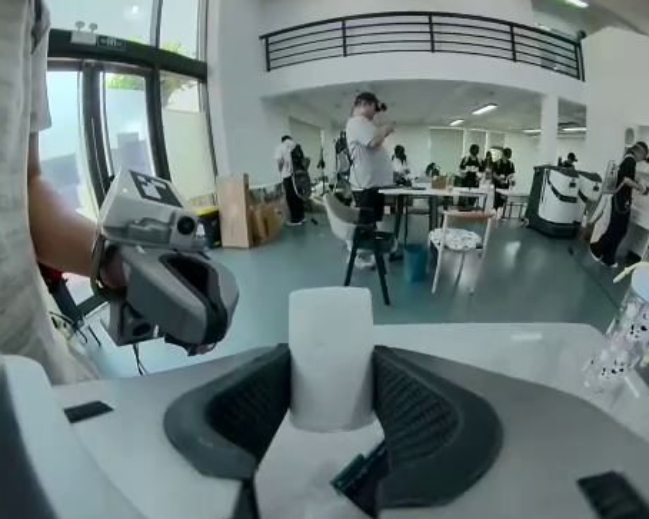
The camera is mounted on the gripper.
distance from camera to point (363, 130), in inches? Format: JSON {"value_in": 63.7}
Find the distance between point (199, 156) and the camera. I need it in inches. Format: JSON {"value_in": 105.1}
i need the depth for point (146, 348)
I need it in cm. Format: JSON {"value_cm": 116.6}
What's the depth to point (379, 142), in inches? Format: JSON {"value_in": 64.1}
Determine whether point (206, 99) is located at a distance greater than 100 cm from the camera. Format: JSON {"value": true}
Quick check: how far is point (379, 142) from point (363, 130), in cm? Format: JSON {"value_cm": 16.6}
